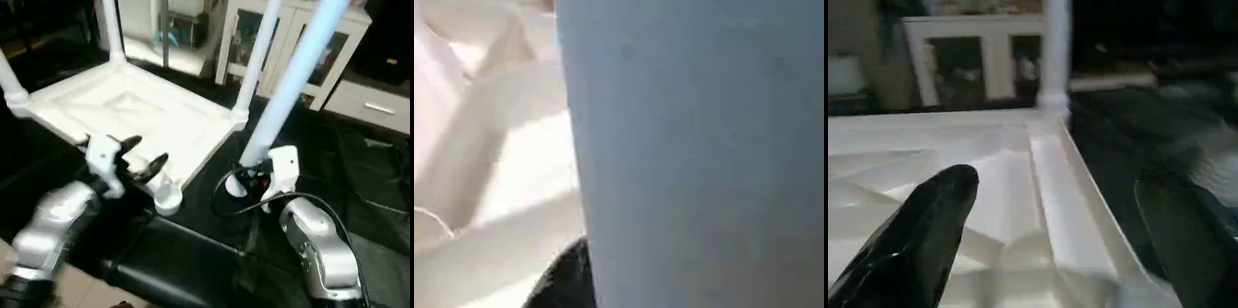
(1) Could you estimate how far the leg @ (821, 146) is from the camera? Report lengths in inches. Tell me briefly.
Solution: I'd estimate 1.8 inches.
(2) Please report the distance between the lens and the spot at (784, 153). Report lengths in inches. Tell me briefly.
Solution: Around 1.8 inches.
(3) Where along the depth axis is the spot at (600, 103), counting from the camera? Report lengths in inches. Tell me briefly.
Solution: 2.1 inches from the camera.
